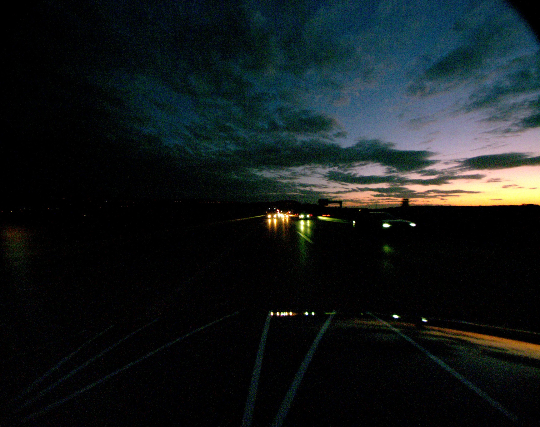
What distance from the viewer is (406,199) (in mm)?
43903

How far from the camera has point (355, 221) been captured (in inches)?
583

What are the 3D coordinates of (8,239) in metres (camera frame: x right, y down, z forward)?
(-26.85, 2.38, 19.35)

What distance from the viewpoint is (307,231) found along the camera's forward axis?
52.7 feet

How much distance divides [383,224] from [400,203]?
126 ft

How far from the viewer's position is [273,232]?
16864 millimetres

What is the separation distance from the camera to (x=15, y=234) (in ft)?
68.8

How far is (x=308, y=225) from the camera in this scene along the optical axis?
23.2 m

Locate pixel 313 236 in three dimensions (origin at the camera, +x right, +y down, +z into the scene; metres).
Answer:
(2.91, 1.41, 12.98)

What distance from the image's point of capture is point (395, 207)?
44799mm

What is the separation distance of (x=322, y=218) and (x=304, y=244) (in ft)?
99.0

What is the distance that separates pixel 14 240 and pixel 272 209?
2102 inches

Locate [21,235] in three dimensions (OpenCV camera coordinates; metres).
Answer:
(-27.19, 2.13, 20.64)

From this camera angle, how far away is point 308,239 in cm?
1176

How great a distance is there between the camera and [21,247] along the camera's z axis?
1620 cm

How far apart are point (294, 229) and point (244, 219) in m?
23.1

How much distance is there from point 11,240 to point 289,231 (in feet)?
92.6
